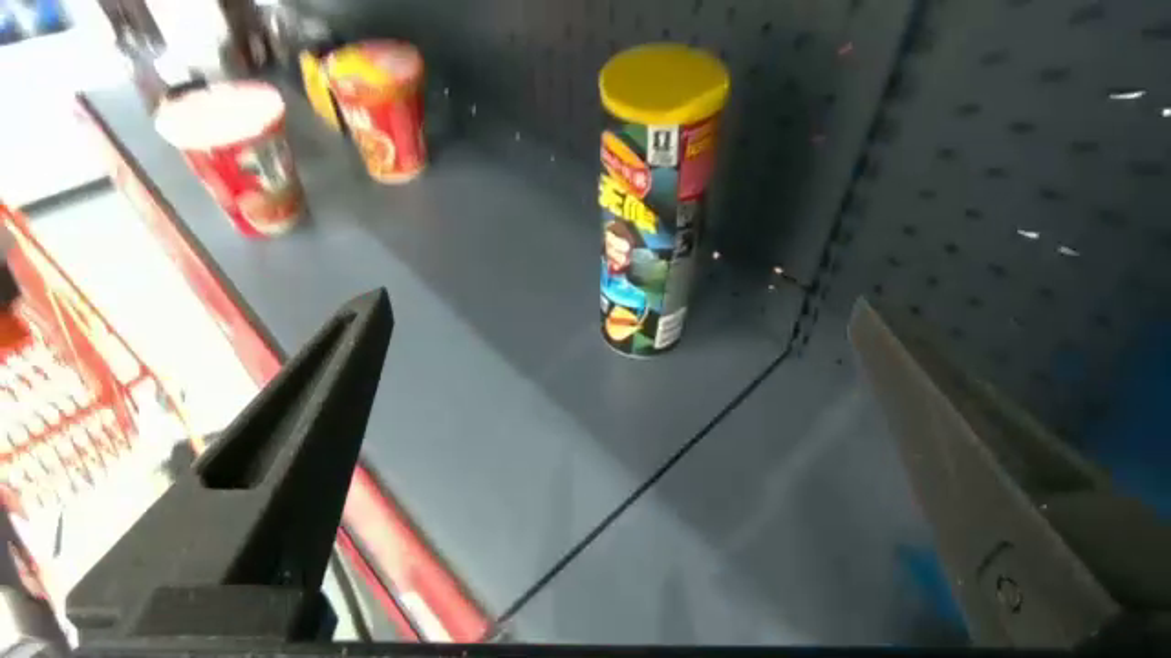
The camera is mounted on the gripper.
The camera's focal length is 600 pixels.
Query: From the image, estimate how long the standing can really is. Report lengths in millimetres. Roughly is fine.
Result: 215 millimetres.
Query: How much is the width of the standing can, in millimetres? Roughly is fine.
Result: 67 millimetres.
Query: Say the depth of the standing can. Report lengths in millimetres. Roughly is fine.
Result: 363 millimetres.
